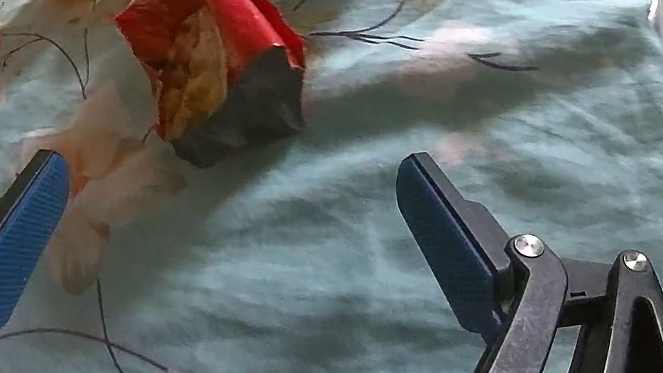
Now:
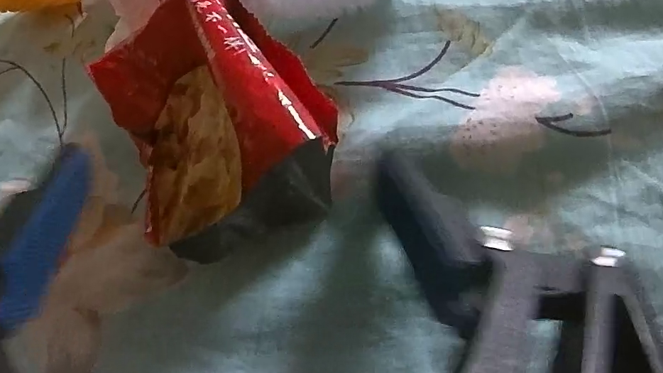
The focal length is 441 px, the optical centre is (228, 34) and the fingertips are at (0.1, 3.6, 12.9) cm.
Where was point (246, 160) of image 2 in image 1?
[230, 68]
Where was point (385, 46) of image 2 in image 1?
[351, 7]
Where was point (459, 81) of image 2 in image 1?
[409, 31]
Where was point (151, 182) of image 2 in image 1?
[160, 98]
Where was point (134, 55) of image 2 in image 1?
[150, 3]
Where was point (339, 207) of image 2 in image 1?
[309, 127]
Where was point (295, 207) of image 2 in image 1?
[273, 127]
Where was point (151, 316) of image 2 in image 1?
[151, 226]
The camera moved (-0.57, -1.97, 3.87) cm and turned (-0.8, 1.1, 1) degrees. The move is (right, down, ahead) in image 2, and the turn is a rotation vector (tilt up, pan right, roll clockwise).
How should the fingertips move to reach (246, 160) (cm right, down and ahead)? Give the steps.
Same point in image 1: (230, 68)
Lens distortion: small
With the camera's turn undone = (230, 68) rotated by (0.8, -1.1, -1) degrees = (222, 62)
Parallax in y = 62 − 160 = -98 px
Pixels from centre = 62 − 34 = 28 px
Depth = (focal length × move down − pixels from centre × move ahead) / parallax = (441 × (-1.97) − 28 × 3.87) / (-98) = (-868.77 − 108.36) / (-98) = -977.13 / (-98) = 10.0 cm
Right of the camera = (x − centre x) × depth / focal length = (246 − 228) × 10.0 / 441 = 0.4 cm
Down from the camera = (y − centre y) × depth / focal length = (160 − 34) × 10.0 / 441 = 2.9 cm
From the fingertips = (right, down, depth) − fingertips = (0.4, 2.9, 10.0) − (0.1, 3.6, 12.9) = (0.3, -0.7, -2.9) cm
Would the fingertips close on that exact spot? maybe
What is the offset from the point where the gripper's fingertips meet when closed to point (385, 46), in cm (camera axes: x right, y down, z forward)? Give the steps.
Same point in image 1: (351, 7)
Lens distortion: small
With the camera's turn undone = (351, 7) rotated by (0.8, -1.1, -1) degrees = (341, -1)
Parallax in y = -1 − 46 = -47 px
Pixels from centre = -1 − 34 = -35 px
Depth = (focal length × move down − pixels from centre × move ahead) / parallax = (441 × (-1.97) − (-35) × 3.87) / (-47) = (-868.77 − (-135.45)) / (-47) = -733.32 / (-47) = 15.6 cm
Right of the camera ≈ 5.8 cm
Down from the camera ≈ 0.4 cm
From the fingertips = (right, down, depth) − fingertips = (5.8, 0.4, 15.6) − (0.1, 3.6, 12.9) = (5.7, -3.2, 2.7) cm
Would the fingertips close on that exact spot? no
